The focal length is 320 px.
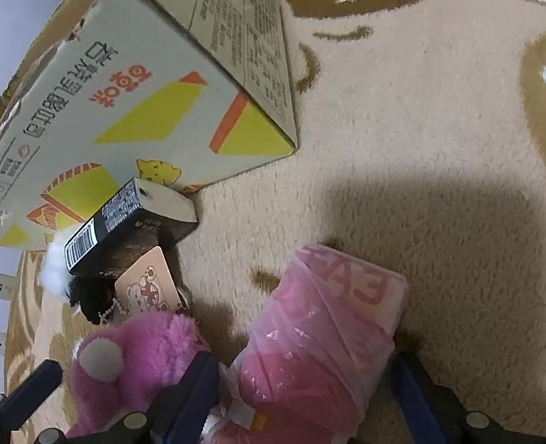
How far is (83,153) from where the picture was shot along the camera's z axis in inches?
4.76

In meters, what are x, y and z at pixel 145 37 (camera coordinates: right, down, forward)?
(-0.038, -0.055, 0.077)

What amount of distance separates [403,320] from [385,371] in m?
0.019

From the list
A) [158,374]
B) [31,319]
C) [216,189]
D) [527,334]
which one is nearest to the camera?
[527,334]

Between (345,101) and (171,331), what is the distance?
128 mm

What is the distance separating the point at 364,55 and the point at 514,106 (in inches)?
3.12

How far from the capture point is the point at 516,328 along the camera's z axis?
3.19 inches

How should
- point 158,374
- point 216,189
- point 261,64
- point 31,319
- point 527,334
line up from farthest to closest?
point 31,319 → point 216,189 → point 261,64 → point 158,374 → point 527,334

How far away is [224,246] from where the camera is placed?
15.2 cm

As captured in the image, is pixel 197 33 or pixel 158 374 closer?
pixel 197 33

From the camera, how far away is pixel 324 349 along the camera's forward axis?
3.75 inches

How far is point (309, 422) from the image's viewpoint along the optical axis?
0.090m

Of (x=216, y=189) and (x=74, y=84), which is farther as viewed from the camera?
(x=216, y=189)

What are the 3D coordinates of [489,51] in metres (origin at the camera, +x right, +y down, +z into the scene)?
(0.100, -0.090, 0.114)

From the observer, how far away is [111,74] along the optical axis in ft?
0.285

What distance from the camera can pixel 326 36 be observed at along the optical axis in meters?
0.166

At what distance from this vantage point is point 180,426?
0.071 metres

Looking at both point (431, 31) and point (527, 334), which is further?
point (431, 31)

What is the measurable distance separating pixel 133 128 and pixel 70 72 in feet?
0.127

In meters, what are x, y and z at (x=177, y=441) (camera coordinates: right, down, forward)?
(-0.027, 0.056, 0.067)

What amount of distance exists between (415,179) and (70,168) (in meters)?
0.151

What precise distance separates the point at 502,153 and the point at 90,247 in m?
0.185

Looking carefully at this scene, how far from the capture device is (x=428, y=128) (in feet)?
0.391
